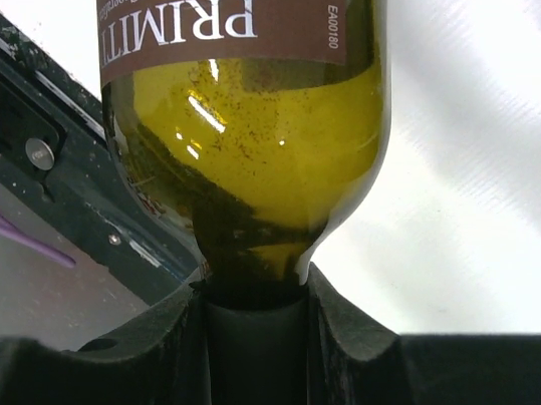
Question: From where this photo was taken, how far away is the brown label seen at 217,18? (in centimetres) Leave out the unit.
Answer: 8

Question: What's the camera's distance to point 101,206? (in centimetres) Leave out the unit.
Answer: 37

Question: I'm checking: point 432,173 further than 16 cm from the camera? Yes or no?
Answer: Yes

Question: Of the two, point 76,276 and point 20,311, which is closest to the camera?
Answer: point 76,276

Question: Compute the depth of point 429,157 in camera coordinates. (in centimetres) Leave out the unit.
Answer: 26

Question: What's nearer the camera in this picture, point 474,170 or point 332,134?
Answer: point 332,134

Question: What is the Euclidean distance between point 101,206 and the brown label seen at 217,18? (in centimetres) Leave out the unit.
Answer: 33

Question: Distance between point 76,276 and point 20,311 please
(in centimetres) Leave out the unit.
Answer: 14

